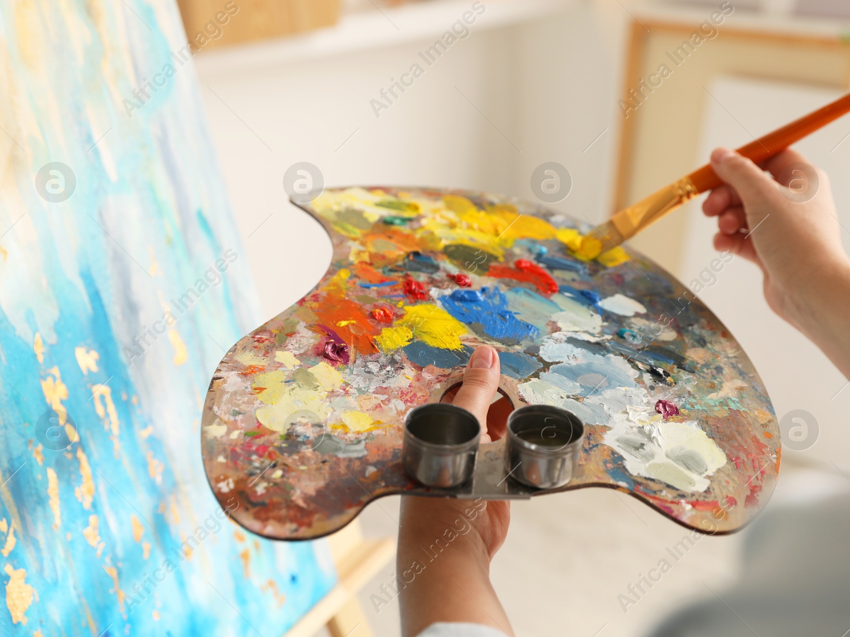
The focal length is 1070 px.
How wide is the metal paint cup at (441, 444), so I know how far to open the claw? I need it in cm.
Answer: 4.4
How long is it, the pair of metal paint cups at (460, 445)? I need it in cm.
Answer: 9.3
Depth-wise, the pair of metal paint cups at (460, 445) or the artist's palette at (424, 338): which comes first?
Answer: pair of metal paint cups
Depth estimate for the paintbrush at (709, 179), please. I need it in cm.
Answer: 79.4
